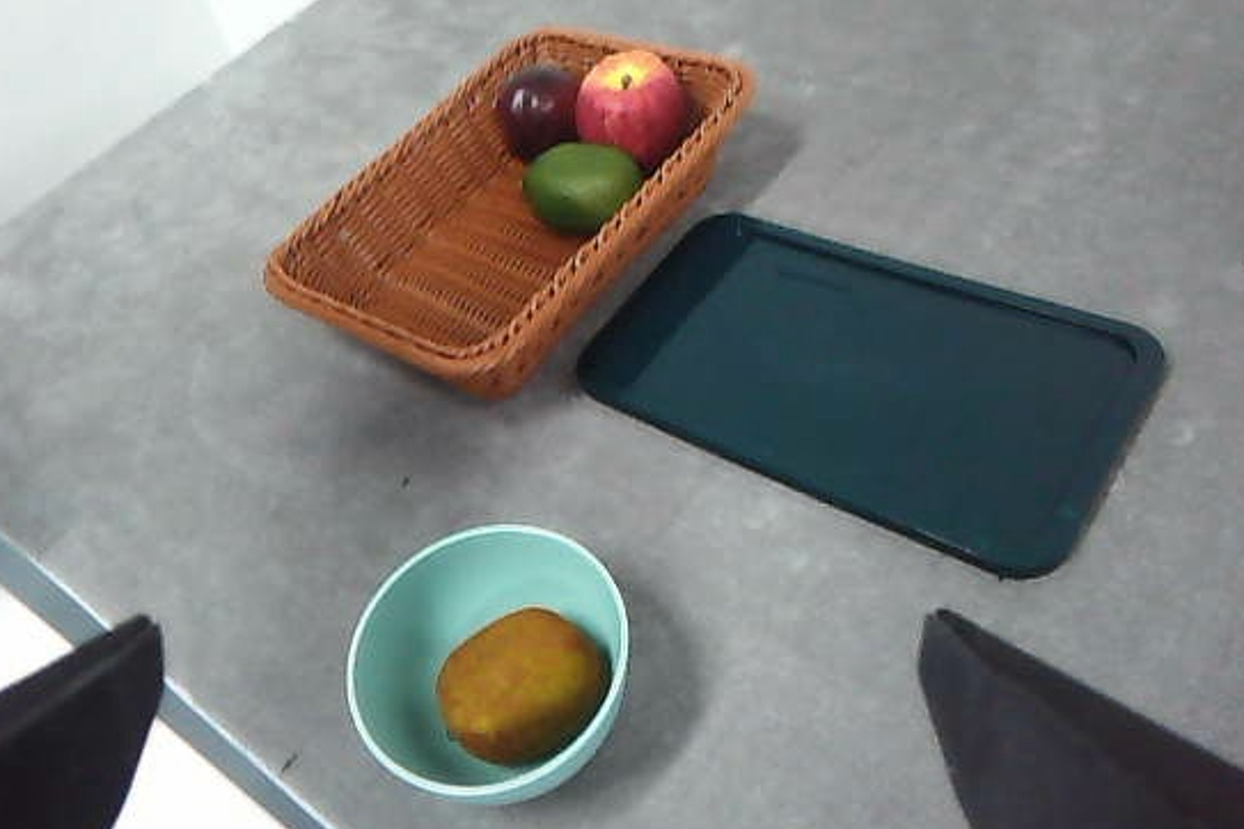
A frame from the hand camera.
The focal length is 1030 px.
**Please tell me how long the flat dark tray is. Answer in cm. Just the number.**
26.8

**How far into the scene is the flat dark tray, counting from the camera in cm? Just the number.**
53.7

